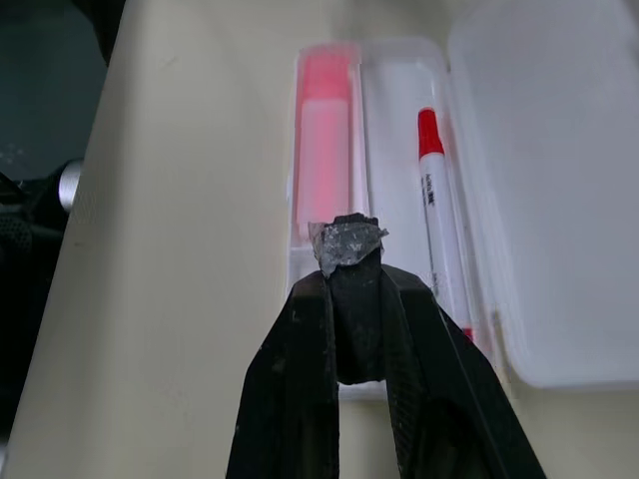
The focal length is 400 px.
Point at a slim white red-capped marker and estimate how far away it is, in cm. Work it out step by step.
Position in the image: (449, 288)
Opposite edges: (427, 227), (454, 223)
Size in the image = √((454 - 427)² + (227 - 223)²) = 27 px
True size ≈ 1.2 cm
Depth = focal length · true size / size in the image = 400 · 1.2 / 27 = 17.8 cm
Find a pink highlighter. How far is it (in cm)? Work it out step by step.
Position in the image: (324, 97)
Opposite edges: (299, 143), (350, 144)
Size in the image = √((350 - 299)² + (144 - 143)²) = 51 px
True size ≈ 2.7 cm
Depth = focal length · true size / size in the image = 400 · 2.7 / 51 = 21.2 cm
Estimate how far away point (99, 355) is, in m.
0.184
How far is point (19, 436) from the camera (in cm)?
17.4
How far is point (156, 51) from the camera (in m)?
0.262
